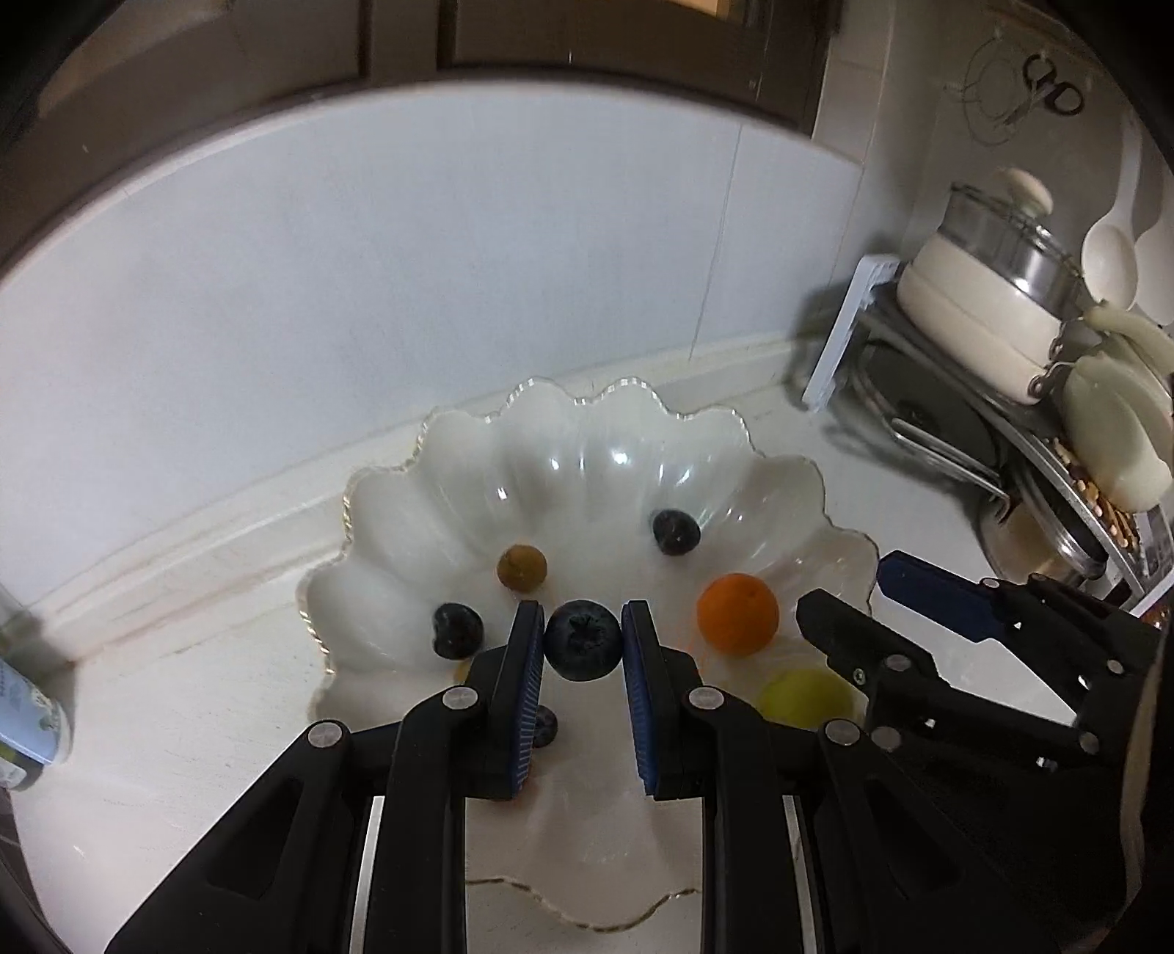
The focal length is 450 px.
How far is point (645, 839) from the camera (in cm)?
17.2
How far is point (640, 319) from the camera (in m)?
0.297
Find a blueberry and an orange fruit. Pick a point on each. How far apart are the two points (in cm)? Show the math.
Blueberry: at (580, 641), depth: about 11.3 cm
Orange fruit: at (735, 607), depth: about 21.9 cm
Difference in the image plane: about 8.2 cm
Depth difference = 21.9 - 11.3 = 10.6 cm
Distance = sqrt(difference in the image plane^2 + depth difference^2) = sqrt(8.2^2 + 10.6^2) = 13.4 cm
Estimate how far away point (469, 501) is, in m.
0.260
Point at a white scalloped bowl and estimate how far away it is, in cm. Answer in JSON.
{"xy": [564, 475], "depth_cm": 28.4}
